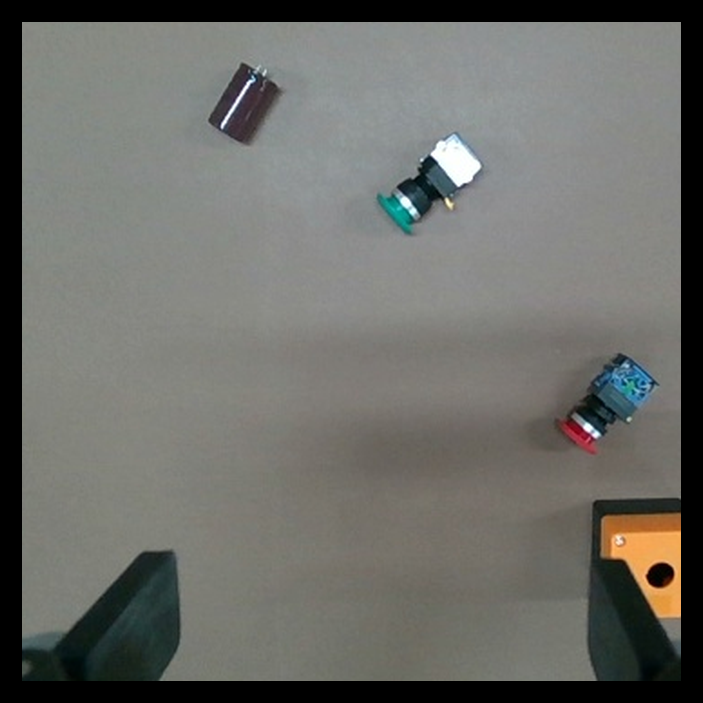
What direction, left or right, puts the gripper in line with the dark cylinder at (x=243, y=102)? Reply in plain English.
Left, that's it.

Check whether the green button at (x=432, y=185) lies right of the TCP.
Yes

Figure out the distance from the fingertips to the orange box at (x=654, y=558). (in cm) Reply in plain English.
I'd put it at 42.6 cm.

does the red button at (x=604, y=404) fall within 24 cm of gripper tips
No

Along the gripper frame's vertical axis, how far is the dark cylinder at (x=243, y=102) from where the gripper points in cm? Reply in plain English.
17.5 cm up relative to the gripper axis.

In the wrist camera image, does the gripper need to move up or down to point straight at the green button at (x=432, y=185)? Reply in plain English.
The gripper should go up.

